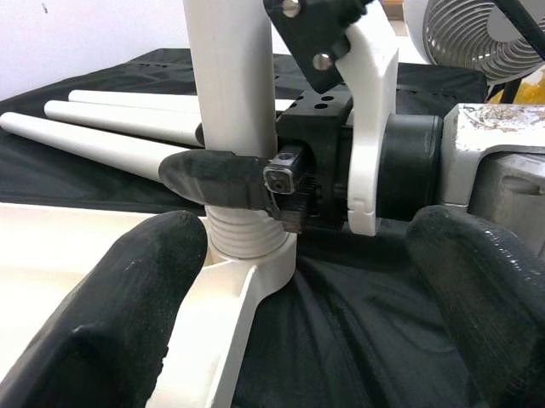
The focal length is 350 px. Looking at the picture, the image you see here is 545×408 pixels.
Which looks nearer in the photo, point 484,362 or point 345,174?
point 484,362

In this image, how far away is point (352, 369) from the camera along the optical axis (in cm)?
17.5

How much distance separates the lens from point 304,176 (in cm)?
15.0

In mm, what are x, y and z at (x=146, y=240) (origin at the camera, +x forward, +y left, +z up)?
(75, 28, -8)

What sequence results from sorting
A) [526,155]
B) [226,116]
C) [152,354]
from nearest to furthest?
[152,354] → [526,155] → [226,116]

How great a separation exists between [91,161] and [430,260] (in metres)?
0.386

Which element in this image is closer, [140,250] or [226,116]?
[140,250]

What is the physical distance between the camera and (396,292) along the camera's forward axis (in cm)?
21.0

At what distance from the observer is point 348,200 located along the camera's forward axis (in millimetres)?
141

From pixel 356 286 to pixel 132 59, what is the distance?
73.6 centimetres

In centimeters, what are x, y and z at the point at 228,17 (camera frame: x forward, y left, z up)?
(14.6, 2.1, 7.8)

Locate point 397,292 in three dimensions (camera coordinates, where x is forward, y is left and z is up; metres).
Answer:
(0.210, -0.071, -0.055)

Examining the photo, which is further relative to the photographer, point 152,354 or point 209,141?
point 209,141

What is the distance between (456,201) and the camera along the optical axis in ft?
0.430

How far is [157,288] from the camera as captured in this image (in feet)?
0.229

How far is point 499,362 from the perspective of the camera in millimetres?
65

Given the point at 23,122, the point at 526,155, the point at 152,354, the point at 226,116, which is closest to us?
the point at 152,354

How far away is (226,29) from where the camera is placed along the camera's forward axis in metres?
0.149

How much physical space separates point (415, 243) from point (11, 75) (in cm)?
67.2

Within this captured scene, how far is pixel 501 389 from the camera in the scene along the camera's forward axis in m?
0.064

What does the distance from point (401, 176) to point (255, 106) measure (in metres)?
0.075

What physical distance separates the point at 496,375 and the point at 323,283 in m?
0.156

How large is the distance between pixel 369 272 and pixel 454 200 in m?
0.104
